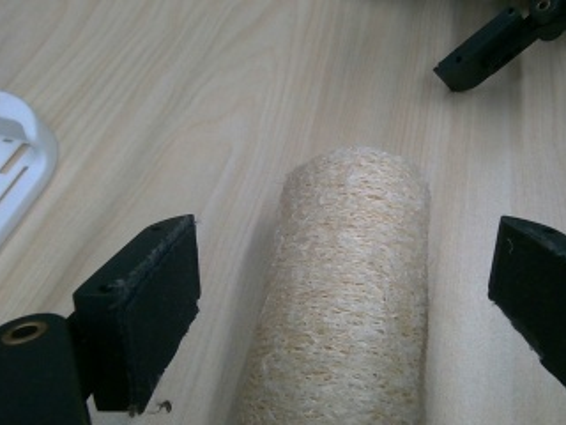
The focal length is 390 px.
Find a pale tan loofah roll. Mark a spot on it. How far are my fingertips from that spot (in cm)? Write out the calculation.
Where the fingertips would meet: pixel (344, 238), depth ≈ 11.4 cm
Pale tan loofah roll: pixel (335, 355), depth ≈ 8.5 cm
Forward = object depth - fingertip depth = 8.5 - 11.4 = -2.9 cm
Right of the fingertips ≈ -0.4 cm
Down from the fingertips ≈ 2.4 cm
Straight-line distance = √(forward² + right² + down²) = √((-2.9)² + (-0.4)² + 2.4²) = 3.8 cm
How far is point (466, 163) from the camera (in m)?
0.173
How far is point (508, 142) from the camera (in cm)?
18.0
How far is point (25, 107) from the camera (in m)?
0.162
